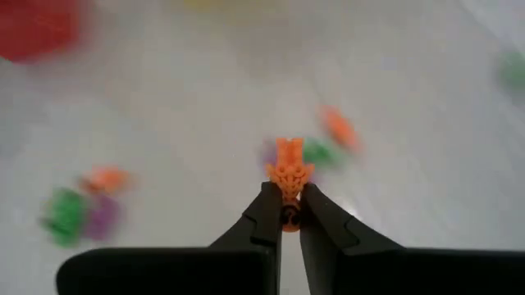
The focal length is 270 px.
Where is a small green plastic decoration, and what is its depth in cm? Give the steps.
Location: (64, 220)
Endpoints: (56, 241), (75, 192)
Size in the image = √((75 − 56)² + (241 − 192)²) = 53 px
Real size ≈ 4.3 cm
Depth = focal length × real size / size in the image = 270 × 4.3 / 53 = 21.9 cm
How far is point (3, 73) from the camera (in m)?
0.350
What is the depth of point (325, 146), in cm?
23.1
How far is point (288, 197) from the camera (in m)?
0.099
